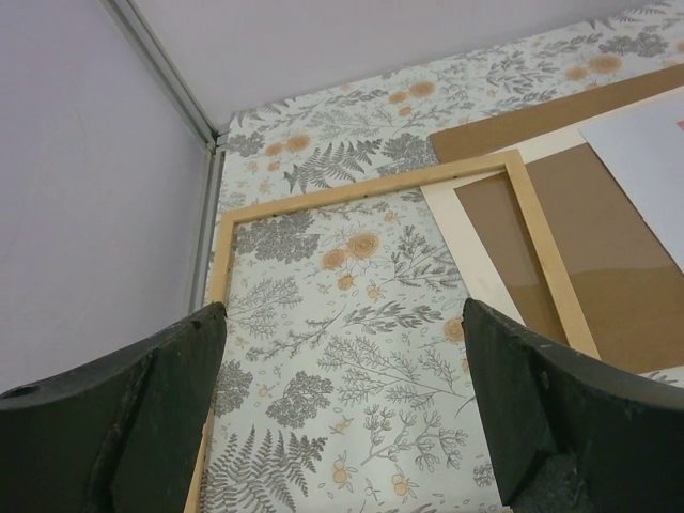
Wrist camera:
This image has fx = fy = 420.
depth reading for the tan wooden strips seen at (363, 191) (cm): 55.7
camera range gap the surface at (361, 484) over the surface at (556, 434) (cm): 30.2
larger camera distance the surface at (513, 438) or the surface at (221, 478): surface at (221, 478)
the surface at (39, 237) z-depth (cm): 39.8
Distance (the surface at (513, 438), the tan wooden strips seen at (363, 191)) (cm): 47.3
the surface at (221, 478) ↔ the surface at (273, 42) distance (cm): 61.6
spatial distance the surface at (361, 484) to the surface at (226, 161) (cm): 52.1
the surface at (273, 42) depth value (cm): 66.2
